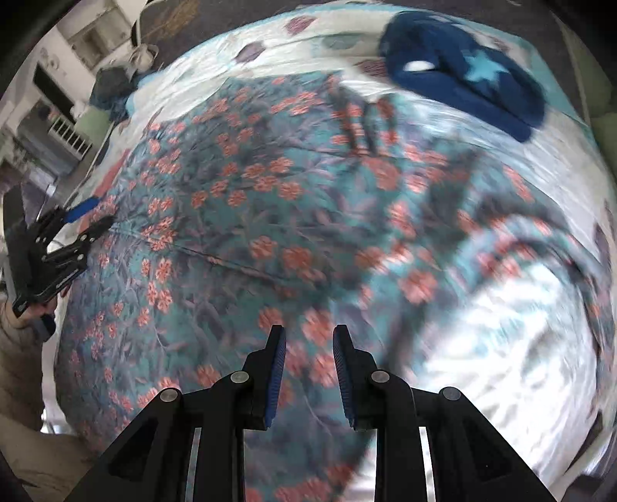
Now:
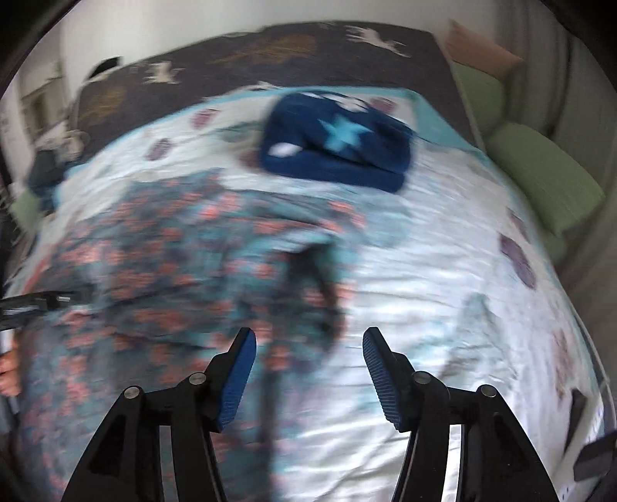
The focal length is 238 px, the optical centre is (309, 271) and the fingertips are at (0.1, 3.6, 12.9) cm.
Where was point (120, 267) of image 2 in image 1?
[222, 164]
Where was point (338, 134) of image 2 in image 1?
[478, 68]
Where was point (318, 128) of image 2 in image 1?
[458, 55]
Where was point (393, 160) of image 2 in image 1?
[526, 111]
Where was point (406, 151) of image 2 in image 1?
[540, 108]
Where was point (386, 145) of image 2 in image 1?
[522, 95]
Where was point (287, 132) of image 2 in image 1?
[424, 50]
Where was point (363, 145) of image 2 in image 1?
[501, 87]
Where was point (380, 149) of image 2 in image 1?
[517, 97]
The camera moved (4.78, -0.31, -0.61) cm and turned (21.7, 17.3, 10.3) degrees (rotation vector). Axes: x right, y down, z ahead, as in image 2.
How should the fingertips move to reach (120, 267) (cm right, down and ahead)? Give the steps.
In image 1: (222, 164)
Lens distortion: too large to triangulate
Depth by eye ≈ 19.9 cm
Right of the camera ≈ -20.6 cm
Down from the camera ≈ -0.4 cm
From the fingertips = (right, down, depth) - fingertips = (-20.6, -0.4, 19.9) - (0.1, 3.6, 12.9) = (-20.7, -4.0, 7.0) cm
Is that point where the fingertips would close? no
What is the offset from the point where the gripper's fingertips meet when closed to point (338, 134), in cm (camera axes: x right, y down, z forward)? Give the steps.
In image 1: (478, 68)
Lens distortion: too large to triangulate
Depth by eye ≈ 23.3 cm
Right of the camera ≈ 3.2 cm
Down from the camera ≈ -15.3 cm
From the fingertips = (right, down, depth) - fingertips = (3.2, -15.3, 23.3) - (0.1, 3.6, 12.9) = (3.1, -18.9, 10.4) cm
Is that point where the fingertips would close? no
